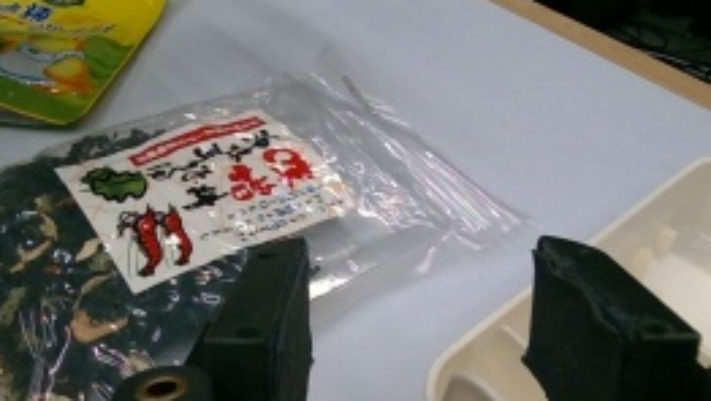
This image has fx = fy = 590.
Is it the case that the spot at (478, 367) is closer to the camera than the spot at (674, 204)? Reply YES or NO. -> YES
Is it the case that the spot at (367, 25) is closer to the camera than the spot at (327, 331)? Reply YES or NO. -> NO
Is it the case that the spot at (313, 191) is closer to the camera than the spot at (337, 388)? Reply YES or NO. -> NO
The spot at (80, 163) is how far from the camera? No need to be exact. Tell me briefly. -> Around 31cm.
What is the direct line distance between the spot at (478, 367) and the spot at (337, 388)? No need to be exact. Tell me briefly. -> The distance is about 7cm.
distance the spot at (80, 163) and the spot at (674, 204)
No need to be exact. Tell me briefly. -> I get 30cm.
